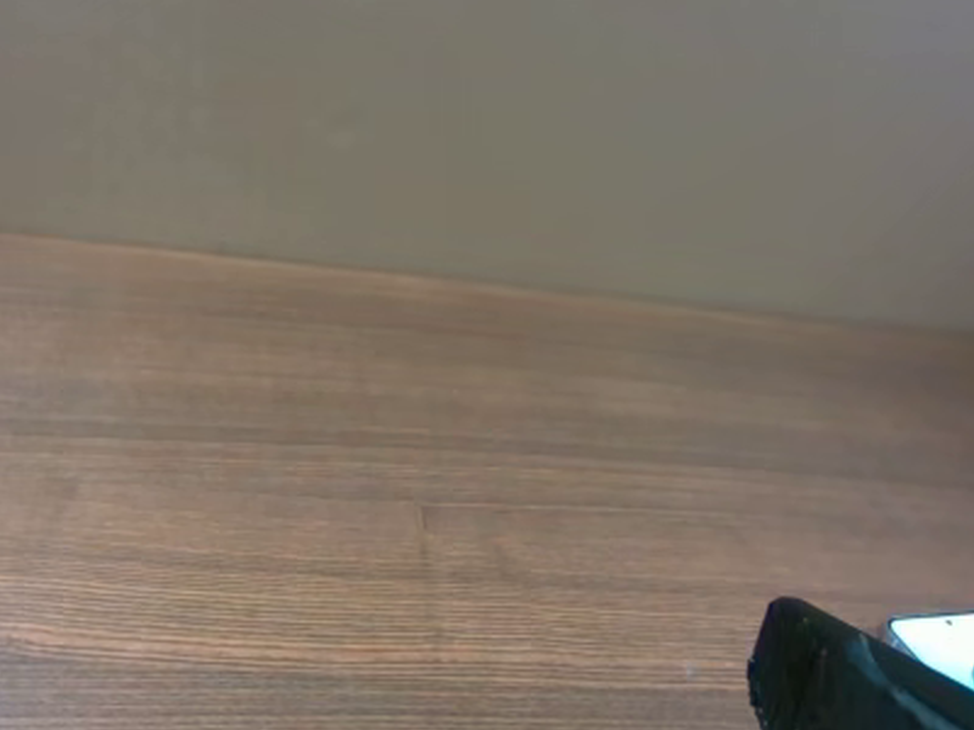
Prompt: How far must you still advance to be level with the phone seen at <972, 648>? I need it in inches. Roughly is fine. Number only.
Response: 7

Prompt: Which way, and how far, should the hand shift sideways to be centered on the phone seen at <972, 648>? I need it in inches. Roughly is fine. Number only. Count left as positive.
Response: -10

